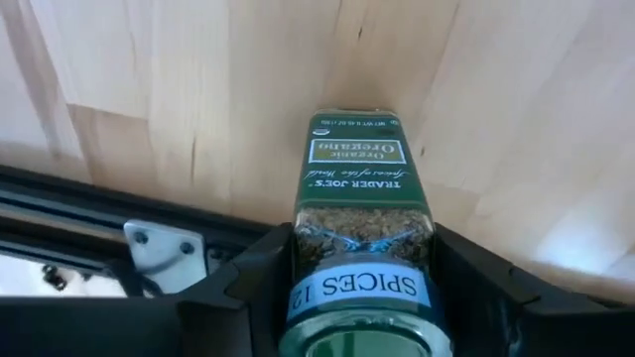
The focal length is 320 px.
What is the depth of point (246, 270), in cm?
7.0
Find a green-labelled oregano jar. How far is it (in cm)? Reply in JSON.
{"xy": [359, 212], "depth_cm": 9.2}
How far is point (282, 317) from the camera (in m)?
0.082
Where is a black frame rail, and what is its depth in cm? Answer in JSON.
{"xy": [90, 202], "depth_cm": 20.4}
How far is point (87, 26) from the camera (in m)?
0.152
